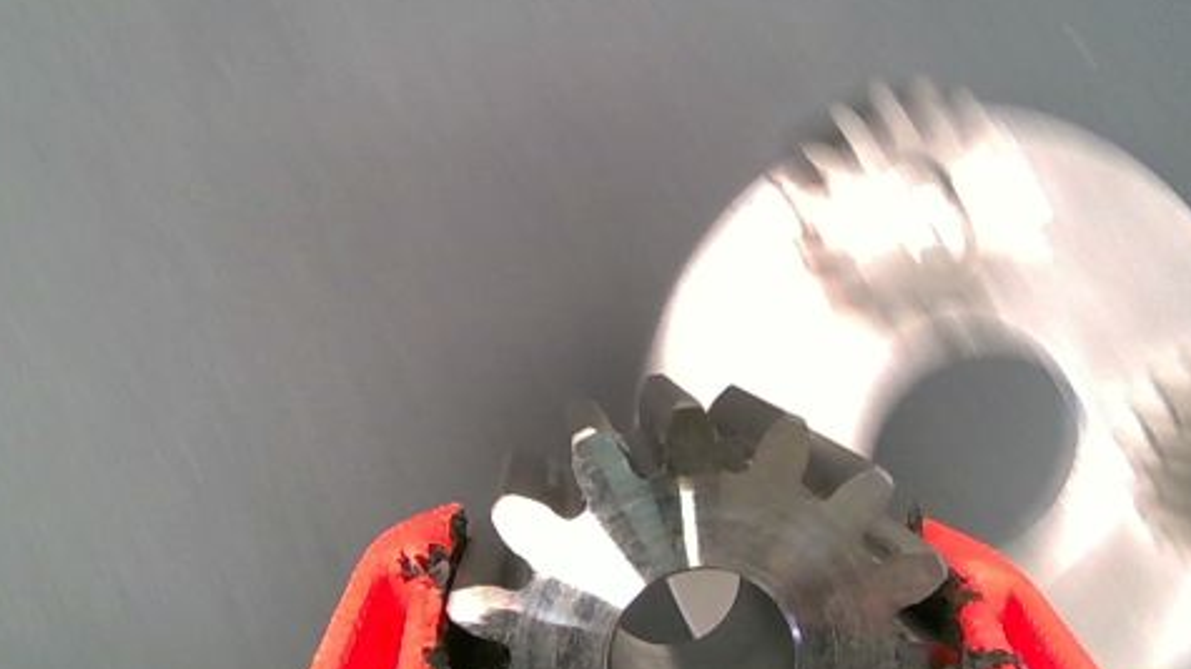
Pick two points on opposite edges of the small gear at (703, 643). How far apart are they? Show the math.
Real size ≈ 3.9 cm
Edges: (463, 627), (933, 659)
Apparent size = √((933 − 463)² + (659 − 627)²) = 471 px
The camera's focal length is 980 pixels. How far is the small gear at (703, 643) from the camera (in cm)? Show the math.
Distance from the camera = focal length × real size ÷ apparent size = 980 × 3.9 ÷ 471 = 8.1 cm
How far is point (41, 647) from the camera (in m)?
0.19
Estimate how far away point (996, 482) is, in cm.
21.2
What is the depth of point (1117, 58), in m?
0.21
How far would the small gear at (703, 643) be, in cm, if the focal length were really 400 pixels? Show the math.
Distance from the camera = focal length × real size ÷ apparent size = 400 × 3.9 ÷ 471 = 3.3 cm
